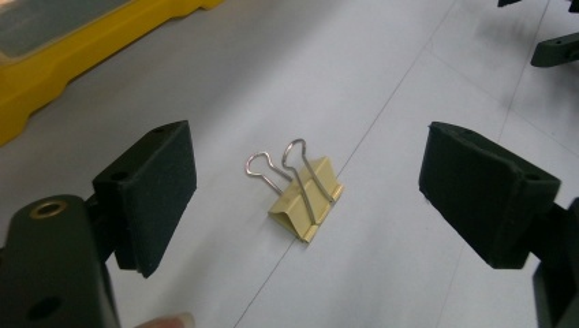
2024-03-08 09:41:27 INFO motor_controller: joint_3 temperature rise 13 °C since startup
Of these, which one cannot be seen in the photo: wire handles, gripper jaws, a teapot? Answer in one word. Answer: Teapot
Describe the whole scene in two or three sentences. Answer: A yellow binder clip with two silver wire handles rests on a pale surface marked with thin lines. The dark jaws of a gripper appear on the left and right, with a fingertip at the bottom edge. Part of a bright yellow object is in the top left corner, and some dark parts show at the top right.
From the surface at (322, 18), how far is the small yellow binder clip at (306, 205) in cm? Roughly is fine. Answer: Approximately 17cm.
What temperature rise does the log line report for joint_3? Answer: 13 °C
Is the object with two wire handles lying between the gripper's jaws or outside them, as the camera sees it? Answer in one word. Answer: Between
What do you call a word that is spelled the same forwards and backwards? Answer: A palindrome
